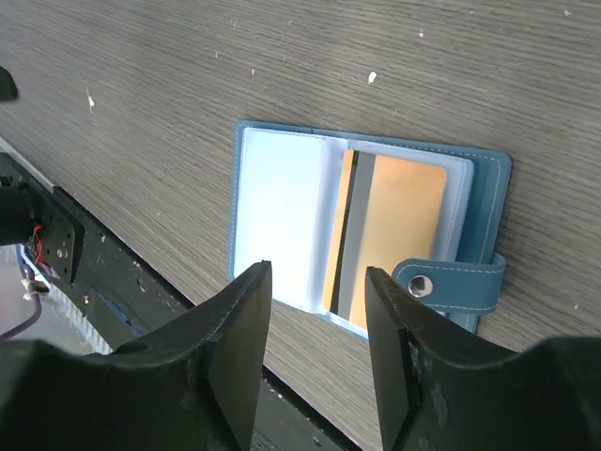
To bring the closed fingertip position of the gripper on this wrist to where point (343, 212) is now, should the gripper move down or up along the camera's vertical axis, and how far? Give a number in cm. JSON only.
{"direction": "up", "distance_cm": 2.4}

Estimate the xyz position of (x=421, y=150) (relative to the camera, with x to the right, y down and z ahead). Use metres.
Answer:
(0.052, -0.032, 0.173)

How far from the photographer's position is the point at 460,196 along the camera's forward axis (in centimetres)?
16.3

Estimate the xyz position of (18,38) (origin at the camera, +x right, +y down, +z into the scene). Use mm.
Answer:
(-295, -196, 439)

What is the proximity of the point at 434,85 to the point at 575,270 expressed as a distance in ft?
0.32

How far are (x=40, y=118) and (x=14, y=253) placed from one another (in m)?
0.19

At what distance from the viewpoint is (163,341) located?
3.08 inches

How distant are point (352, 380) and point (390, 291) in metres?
0.14

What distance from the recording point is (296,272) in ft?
0.74

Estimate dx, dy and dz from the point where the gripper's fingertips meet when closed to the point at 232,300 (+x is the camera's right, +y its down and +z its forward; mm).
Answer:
(-23, 2, -44)

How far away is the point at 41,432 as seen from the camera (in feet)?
0.12

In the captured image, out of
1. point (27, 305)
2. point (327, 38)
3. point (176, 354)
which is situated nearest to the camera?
point (176, 354)

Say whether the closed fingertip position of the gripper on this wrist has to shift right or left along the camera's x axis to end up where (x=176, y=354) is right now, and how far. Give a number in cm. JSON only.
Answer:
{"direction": "left", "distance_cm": 2.6}

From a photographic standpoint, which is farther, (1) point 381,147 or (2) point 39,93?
(2) point 39,93

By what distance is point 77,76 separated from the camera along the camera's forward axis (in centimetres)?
37.2

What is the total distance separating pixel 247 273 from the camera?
0.428 ft

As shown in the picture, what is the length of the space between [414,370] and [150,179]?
296mm

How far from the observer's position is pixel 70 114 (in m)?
0.39

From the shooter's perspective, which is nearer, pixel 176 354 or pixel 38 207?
pixel 176 354

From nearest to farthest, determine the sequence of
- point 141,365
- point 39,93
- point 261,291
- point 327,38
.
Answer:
point 141,365
point 261,291
point 327,38
point 39,93

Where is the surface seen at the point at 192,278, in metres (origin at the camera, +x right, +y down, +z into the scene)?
(-0.080, 0.039, 0.306)

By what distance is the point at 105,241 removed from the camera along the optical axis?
1.245 ft

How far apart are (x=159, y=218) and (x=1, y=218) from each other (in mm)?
203

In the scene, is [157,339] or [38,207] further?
[38,207]

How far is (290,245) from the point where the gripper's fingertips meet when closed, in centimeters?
7.8

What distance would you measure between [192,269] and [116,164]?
122 mm

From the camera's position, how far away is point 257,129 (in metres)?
0.23
